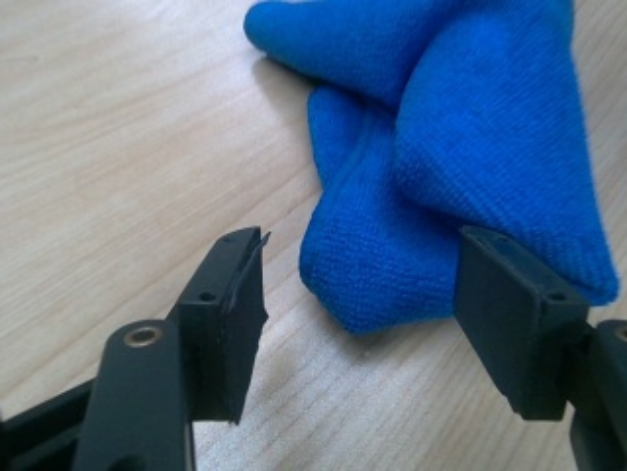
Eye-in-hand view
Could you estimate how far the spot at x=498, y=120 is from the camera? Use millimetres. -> Roughly 91 millimetres.
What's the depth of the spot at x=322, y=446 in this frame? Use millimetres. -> Roughly 117 millimetres.
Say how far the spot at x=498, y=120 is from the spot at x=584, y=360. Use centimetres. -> Roughly 5.2 centimetres.
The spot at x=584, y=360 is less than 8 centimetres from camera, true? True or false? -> True.
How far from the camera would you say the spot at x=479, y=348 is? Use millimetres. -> Roughly 85 millimetres.
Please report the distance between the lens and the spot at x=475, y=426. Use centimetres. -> Roughly 11.7 centimetres.
